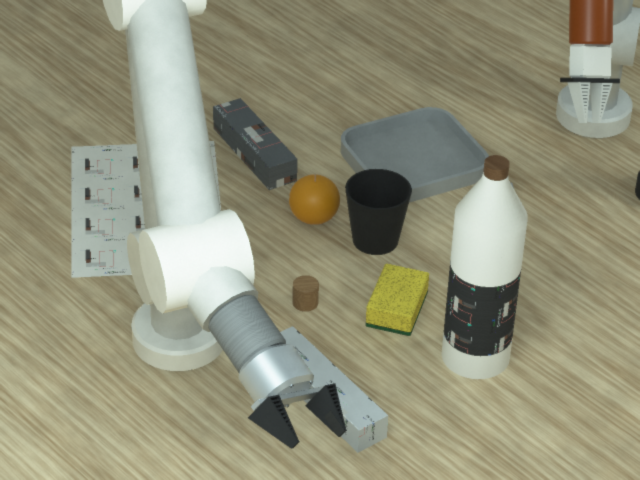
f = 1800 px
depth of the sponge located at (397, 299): 7.7 ft
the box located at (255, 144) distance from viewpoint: 8.5 ft
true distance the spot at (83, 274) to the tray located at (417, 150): 1.8 ft
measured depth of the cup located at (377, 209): 7.9 ft
